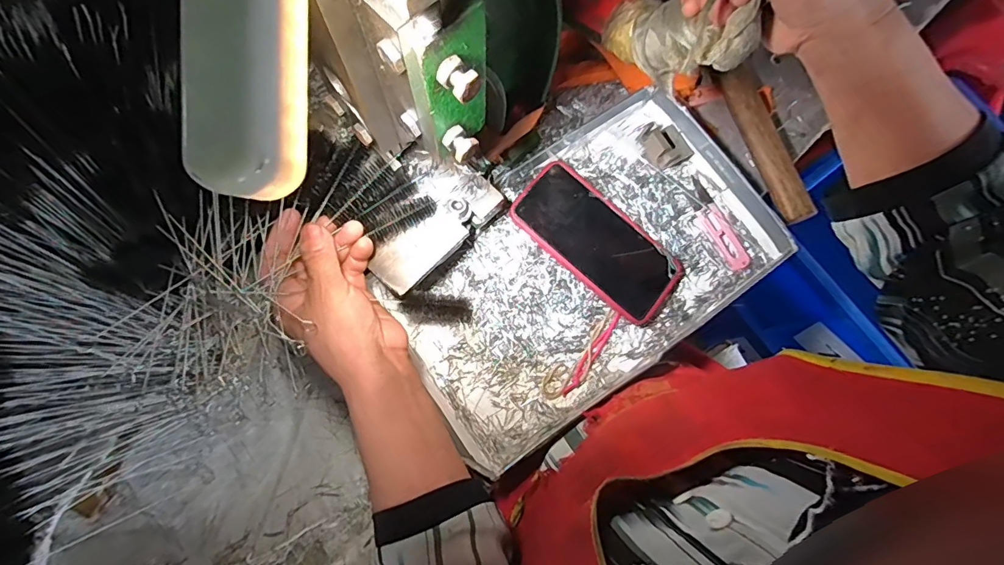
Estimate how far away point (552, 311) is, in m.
0.402
